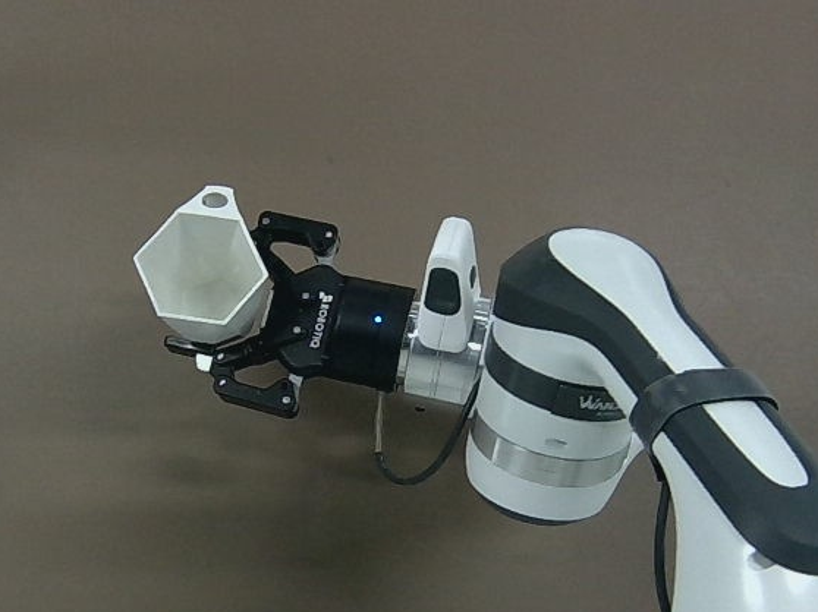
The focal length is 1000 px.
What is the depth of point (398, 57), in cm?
88.2
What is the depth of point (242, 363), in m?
0.735
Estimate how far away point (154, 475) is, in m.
0.848
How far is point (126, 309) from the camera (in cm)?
85.7
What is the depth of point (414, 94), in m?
0.880
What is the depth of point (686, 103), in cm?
87.9
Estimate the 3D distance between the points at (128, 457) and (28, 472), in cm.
8.6
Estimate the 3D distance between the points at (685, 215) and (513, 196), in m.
0.150
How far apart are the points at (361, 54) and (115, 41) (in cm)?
21.7
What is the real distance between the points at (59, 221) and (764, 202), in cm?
61.7
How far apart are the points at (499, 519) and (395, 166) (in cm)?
31.9
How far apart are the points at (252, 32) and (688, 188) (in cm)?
40.6
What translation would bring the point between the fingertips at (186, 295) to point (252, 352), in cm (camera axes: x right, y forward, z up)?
5.1, -3.1, -4.4
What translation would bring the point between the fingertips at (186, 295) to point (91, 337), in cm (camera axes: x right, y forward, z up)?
-9.7, 11.2, -2.3
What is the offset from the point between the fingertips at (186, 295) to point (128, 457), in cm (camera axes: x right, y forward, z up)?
-6.4, 10.5, -12.6
